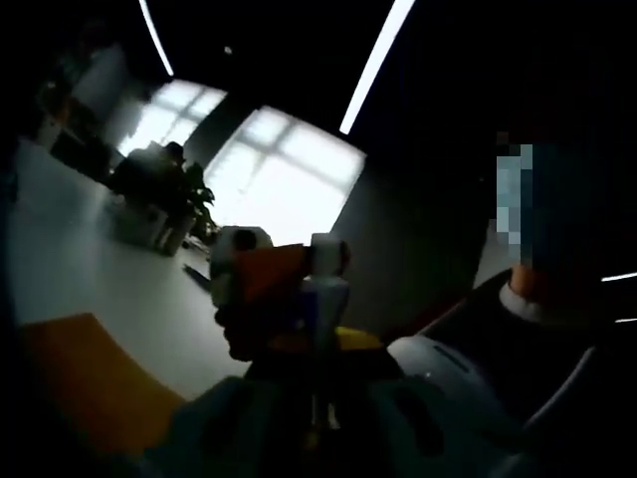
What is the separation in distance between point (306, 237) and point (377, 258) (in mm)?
915

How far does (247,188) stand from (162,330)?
100.63 inches

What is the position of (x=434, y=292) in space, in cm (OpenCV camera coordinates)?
(139.4, 69.1, 234.7)

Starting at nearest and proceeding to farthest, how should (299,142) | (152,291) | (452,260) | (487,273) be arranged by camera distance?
(152,291), (487,273), (452,260), (299,142)

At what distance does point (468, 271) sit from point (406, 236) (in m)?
1.084

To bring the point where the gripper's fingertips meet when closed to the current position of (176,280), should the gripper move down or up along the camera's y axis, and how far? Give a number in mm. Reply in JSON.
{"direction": "down", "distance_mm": 70}

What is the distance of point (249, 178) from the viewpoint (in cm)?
257.4

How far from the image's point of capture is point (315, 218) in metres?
2.629

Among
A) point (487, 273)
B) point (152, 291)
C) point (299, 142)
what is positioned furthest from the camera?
point (299, 142)

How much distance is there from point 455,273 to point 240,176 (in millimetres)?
3168

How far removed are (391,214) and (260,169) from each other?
184.1 cm

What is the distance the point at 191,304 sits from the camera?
0.413 meters

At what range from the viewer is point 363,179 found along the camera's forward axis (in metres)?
2.751

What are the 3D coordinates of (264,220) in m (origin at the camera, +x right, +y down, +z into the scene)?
(-0.758, -0.217, 2.527)

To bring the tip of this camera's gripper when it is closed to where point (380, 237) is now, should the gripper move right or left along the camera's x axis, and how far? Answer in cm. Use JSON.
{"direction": "right", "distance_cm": 69.6}

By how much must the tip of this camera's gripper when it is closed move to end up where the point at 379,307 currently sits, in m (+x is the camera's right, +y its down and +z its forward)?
(0.652, 0.773, 2.216)

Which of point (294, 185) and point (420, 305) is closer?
point (420, 305)

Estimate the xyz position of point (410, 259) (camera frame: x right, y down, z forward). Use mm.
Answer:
(1067, 267, 2456)

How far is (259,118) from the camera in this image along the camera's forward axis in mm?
2732

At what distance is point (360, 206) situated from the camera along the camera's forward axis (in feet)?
8.747

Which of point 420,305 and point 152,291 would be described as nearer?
point 152,291

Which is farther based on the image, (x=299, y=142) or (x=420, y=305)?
(x=299, y=142)

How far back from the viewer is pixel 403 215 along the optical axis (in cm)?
260.3

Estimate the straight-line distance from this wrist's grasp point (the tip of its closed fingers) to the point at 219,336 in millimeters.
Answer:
356

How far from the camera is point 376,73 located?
4.519ft

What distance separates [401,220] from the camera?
2.588m

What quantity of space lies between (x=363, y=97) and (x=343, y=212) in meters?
1.440
